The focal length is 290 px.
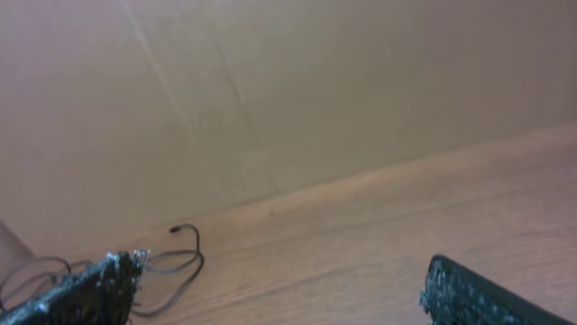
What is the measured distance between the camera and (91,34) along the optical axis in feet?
1.89

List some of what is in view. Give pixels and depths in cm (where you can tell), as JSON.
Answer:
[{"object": "distant cable", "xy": [176, 257]}, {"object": "cardboard wall", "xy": [288, 90], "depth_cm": 59.4}]

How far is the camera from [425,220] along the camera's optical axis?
478 millimetres

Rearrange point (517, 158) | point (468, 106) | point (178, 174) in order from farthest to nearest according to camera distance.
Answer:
1. point (178, 174)
2. point (468, 106)
3. point (517, 158)

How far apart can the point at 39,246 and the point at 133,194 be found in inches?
16.38

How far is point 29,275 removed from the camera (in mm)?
811

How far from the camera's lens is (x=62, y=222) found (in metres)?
0.82

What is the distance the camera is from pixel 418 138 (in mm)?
618

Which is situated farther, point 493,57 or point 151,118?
point 151,118

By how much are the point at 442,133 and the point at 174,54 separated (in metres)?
0.57

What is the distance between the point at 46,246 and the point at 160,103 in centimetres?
64.0

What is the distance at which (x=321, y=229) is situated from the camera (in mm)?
548

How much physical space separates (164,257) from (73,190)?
0.34 metres

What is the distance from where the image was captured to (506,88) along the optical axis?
1.830 feet

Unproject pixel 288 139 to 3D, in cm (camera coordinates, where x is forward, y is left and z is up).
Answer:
(64.5, -0.5, 4.8)

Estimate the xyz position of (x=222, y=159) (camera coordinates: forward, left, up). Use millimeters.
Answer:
(683, 148, 5)

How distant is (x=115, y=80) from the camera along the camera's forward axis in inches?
24.22

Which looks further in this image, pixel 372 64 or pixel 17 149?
pixel 17 149
